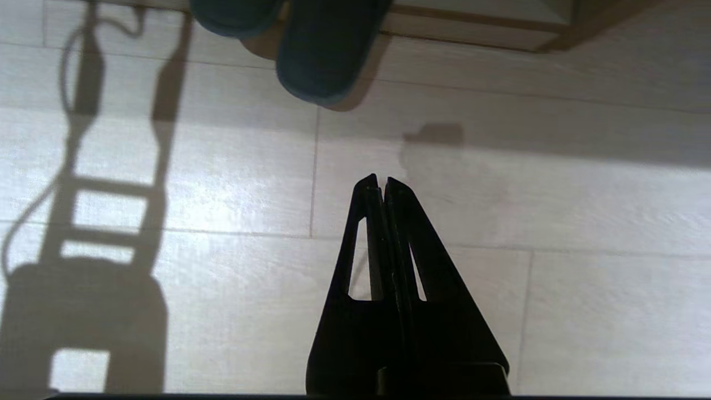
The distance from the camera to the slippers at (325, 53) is 13.0 inches.
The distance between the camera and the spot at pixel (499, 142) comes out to 18.0 inches.
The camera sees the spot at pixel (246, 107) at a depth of 16.8 inches.
